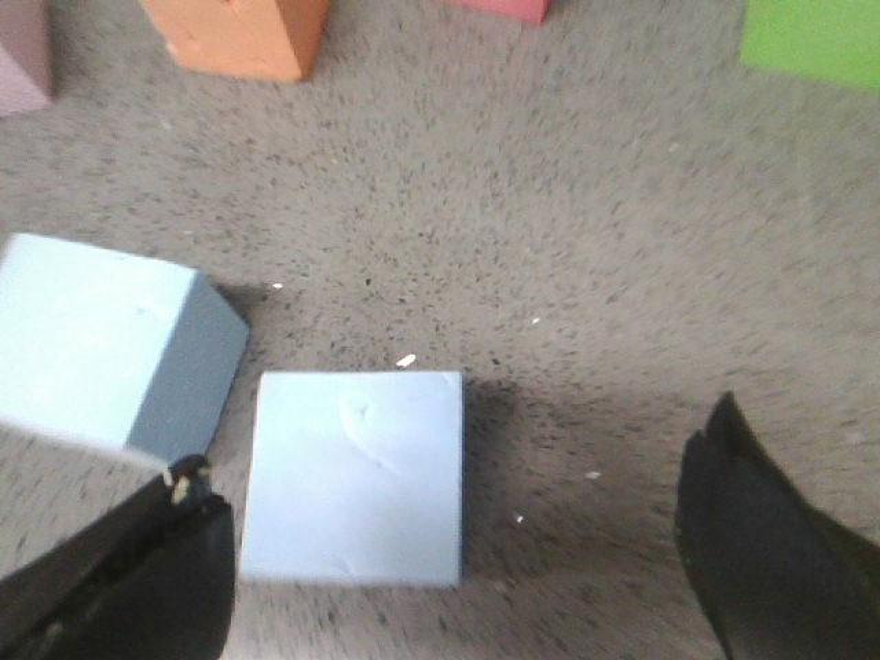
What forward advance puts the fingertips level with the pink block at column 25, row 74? 205mm
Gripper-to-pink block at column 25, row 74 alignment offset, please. 173mm to the left, 66mm up
